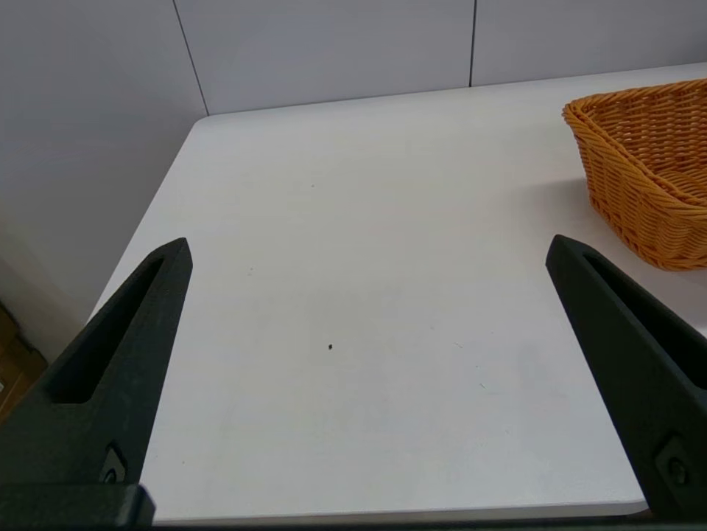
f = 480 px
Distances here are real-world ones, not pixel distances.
point-to-point distance the point at (x=364, y=327)–the point at (x=261, y=393) ... 9 cm
the point at (x=618, y=158) depth (from camera) ... 37 cm
the point at (x=364, y=327) depth value ... 38 cm
distance from camera to the point at (x=261, y=393) ... 34 cm
nearest pick (the point at (x=57, y=418), the point at (x=229, y=166)) ... The point at (x=57, y=418)
the point at (x=173, y=470) distance from viewpoint ... 30 cm
